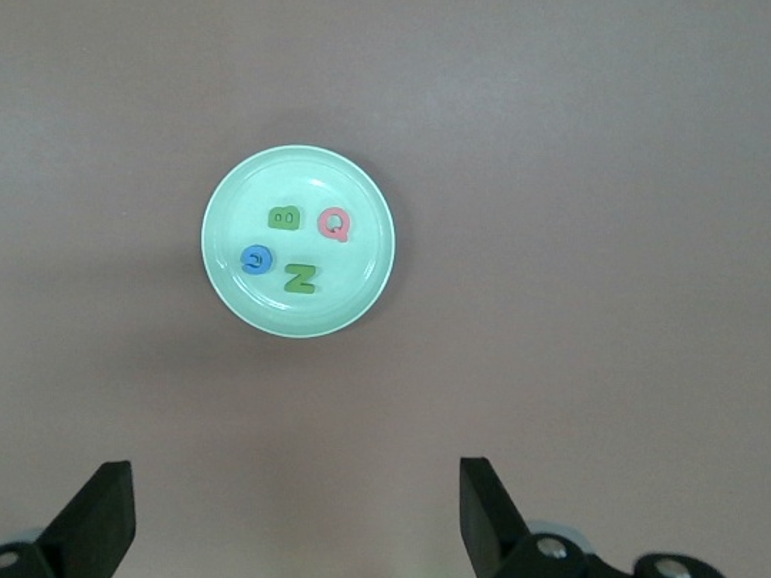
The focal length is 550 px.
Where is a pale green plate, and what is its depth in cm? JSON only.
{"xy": [229, 289], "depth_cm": 58.3}
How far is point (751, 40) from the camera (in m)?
0.527
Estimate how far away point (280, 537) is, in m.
0.655
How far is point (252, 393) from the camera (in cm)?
62.4
